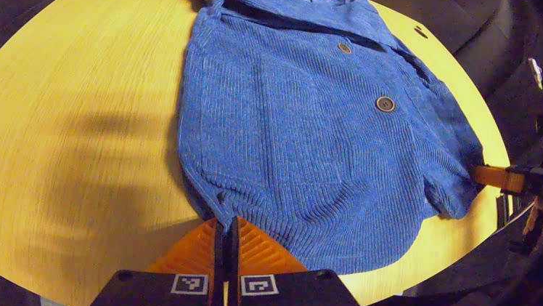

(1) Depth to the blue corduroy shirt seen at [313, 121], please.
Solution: It's 19.6 cm away.
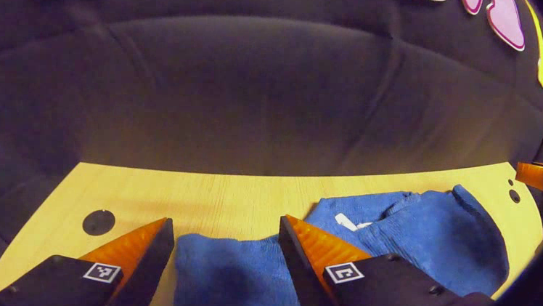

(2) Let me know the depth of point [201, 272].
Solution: Looks like 21.3 cm.
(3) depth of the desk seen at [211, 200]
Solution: Looks like 31.4 cm.
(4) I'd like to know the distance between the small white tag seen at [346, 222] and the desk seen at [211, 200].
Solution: About 19.1 cm, straight-line.
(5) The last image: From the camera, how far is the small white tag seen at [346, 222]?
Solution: Maybe 29.3 cm.
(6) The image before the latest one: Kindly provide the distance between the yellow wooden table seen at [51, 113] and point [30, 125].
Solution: Best guess: 2.8 cm.
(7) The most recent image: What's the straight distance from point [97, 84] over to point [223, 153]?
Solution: Straight line: 21.2 cm.
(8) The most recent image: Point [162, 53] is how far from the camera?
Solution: Its depth is about 21.7 cm.
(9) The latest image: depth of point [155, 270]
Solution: About 10.3 cm.
